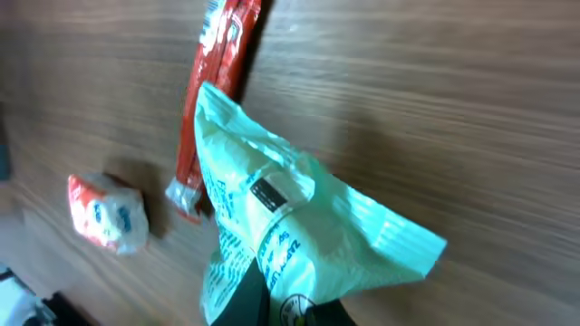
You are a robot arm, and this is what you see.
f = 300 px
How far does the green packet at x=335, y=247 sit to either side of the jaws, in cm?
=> 1.2 cm to the right
